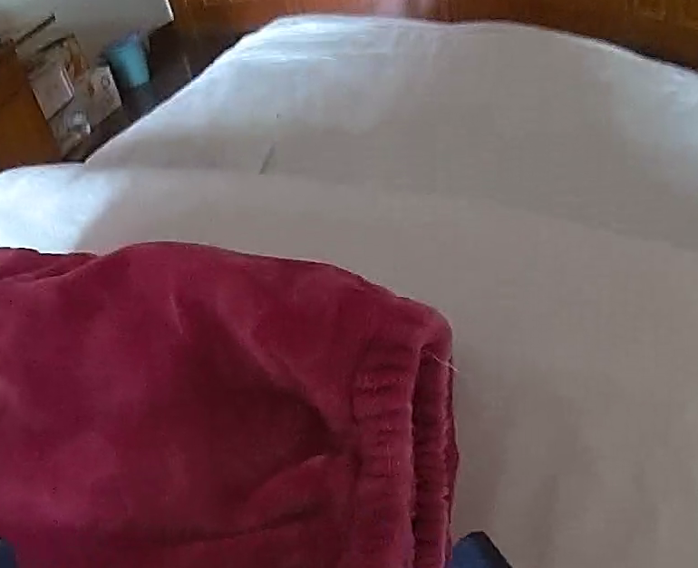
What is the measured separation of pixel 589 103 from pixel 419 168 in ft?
1.384

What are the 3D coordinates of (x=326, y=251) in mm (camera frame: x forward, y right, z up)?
(404, -15, 23)

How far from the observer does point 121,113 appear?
2.793 metres

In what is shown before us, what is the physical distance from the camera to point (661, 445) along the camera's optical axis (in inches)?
10.65

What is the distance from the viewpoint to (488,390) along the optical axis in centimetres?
30.6

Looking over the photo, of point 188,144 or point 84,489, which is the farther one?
point 188,144

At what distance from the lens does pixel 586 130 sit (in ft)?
2.762

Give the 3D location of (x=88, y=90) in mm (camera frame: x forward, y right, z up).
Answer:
(2591, -1278, 1061)

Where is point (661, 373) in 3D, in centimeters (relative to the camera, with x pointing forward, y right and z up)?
(30.0, 19.1, -4.3)

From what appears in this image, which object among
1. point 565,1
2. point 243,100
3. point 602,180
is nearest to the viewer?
point 602,180

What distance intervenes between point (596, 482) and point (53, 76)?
9.159 feet

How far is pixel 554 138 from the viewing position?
821 millimetres

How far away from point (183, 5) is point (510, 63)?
3.003 m

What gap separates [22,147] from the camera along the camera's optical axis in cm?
205.9

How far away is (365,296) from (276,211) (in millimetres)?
226

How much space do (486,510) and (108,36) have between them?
134.02 inches

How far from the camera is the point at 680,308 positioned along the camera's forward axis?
0.332m

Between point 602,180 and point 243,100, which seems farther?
point 243,100

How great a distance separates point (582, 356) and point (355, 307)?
0.161m

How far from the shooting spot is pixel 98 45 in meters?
2.840

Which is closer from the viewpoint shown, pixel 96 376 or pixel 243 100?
pixel 96 376

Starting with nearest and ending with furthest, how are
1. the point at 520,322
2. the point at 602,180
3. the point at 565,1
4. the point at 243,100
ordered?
1. the point at 520,322
2. the point at 602,180
3. the point at 243,100
4. the point at 565,1

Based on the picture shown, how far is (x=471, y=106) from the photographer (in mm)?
911
